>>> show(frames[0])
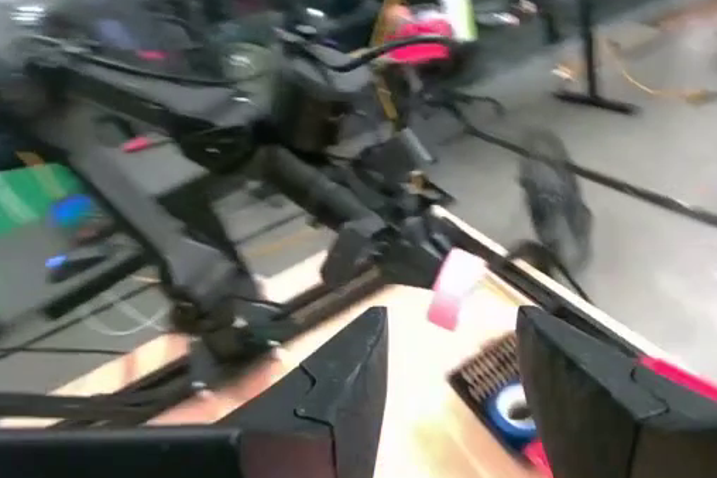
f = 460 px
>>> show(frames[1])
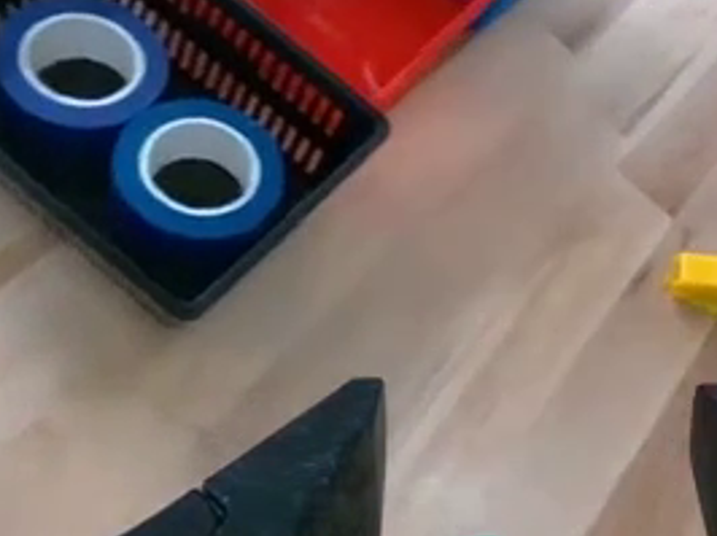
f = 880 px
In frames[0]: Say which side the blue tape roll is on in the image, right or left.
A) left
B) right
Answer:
B
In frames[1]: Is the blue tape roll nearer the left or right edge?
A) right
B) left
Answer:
B
